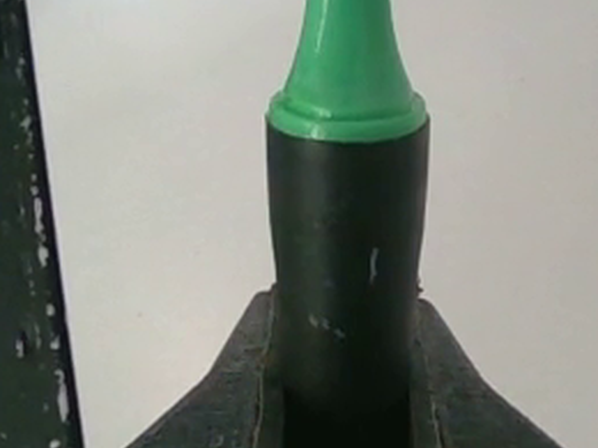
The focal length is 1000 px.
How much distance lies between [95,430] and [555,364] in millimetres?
196

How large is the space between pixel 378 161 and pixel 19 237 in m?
0.421

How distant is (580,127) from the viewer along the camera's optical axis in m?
0.398

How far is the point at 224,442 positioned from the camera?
0.090m

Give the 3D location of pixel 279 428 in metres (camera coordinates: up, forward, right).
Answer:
(-0.020, 0.098, -0.002)

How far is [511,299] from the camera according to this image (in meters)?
0.379

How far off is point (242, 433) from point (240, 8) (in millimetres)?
427

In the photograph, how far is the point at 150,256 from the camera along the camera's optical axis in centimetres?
45.7

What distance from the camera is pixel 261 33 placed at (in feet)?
1.597

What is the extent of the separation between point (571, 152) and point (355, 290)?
315 mm

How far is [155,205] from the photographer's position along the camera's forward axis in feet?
1.536

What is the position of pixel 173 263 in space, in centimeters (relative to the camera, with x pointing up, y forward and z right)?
(-1.7, 45.0, -5.5)

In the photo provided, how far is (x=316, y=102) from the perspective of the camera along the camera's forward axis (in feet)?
0.311

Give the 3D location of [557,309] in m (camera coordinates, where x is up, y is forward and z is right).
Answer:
(-0.032, 0.370, 0.098)

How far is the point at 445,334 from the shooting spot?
0.122 meters

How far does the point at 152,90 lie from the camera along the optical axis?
1.639 ft
